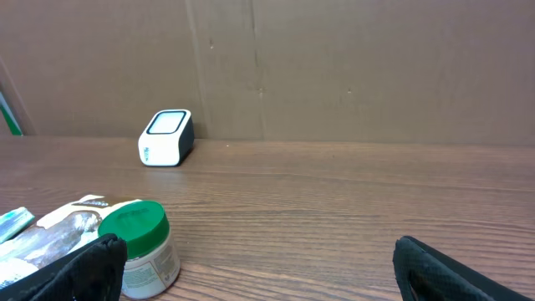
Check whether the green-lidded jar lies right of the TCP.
No.

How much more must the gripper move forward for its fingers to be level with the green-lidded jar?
14.6 centimeters.

